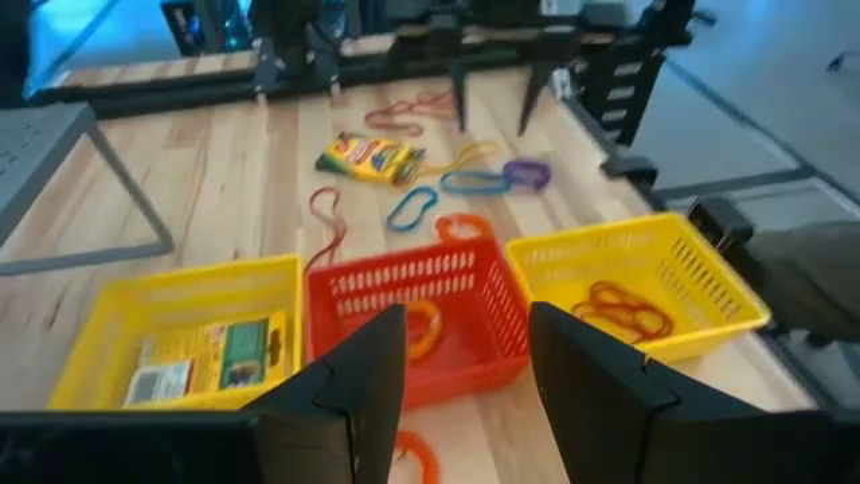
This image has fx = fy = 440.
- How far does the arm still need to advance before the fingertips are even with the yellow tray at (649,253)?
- Around 25.7 centimetres forward.
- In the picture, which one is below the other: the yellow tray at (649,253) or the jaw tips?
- The jaw tips appear below the yellow tray at (649,253) in the picture.
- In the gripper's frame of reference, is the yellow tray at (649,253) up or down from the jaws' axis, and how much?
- It's 8.0 centimetres down.
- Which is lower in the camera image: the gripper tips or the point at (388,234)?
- The gripper tips are lower in the camera image.
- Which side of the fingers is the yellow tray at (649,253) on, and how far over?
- It's 17.8 centimetres to the right.
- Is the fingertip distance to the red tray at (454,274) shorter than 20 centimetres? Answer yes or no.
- No
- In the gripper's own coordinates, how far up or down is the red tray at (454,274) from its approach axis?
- Move 9.2 centimetres down.
